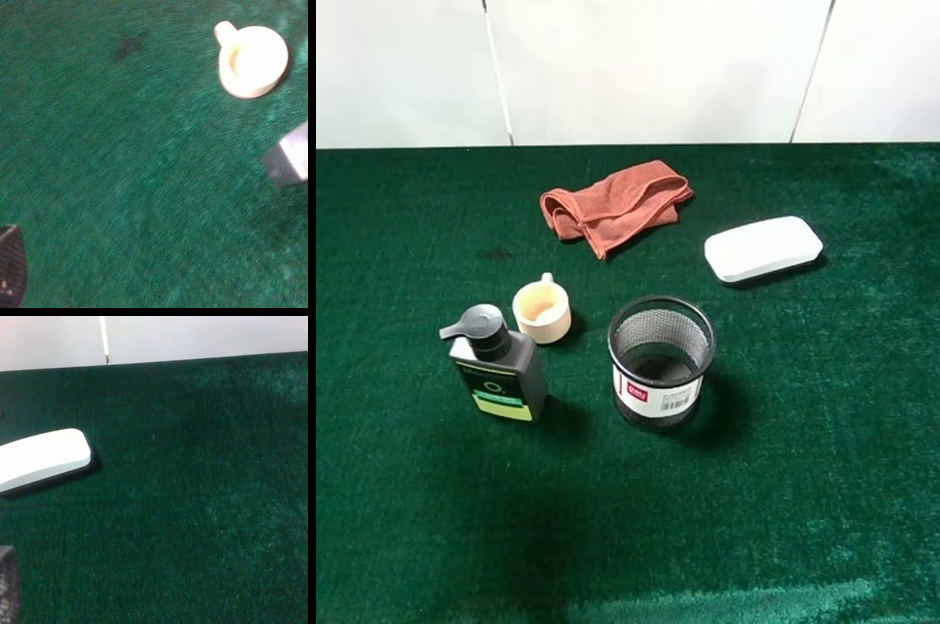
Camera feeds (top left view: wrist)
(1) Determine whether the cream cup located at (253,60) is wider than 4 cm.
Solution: Yes
